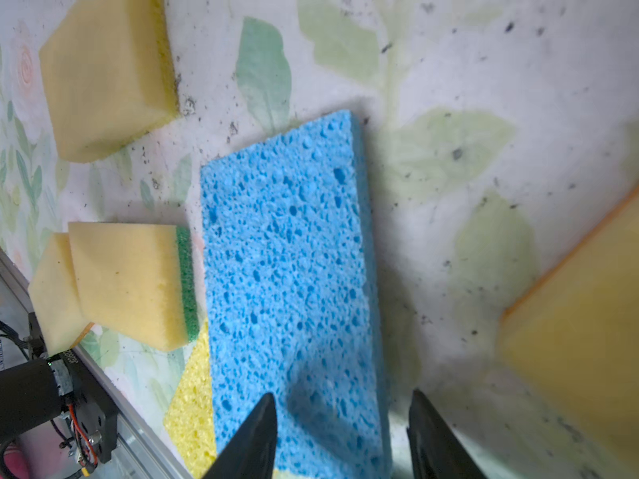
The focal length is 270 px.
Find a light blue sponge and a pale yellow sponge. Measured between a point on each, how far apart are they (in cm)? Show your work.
Light blue sponge: at (295, 335), depth ≈ 9.7 cm
Pale yellow sponge: at (52, 290), depth ≈ 23.6 cm
Offset in the image plane ≈ 23.9 cm
Depth offset = 23.6 − 9.7 = 13.9 cm
Straight-line distance = √(offset in the image plane² + depth offset²) = √(23.9² + 13.9²) = 27.6 cm
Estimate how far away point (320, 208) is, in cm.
9.4
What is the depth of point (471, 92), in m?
0.08
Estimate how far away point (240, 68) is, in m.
0.12
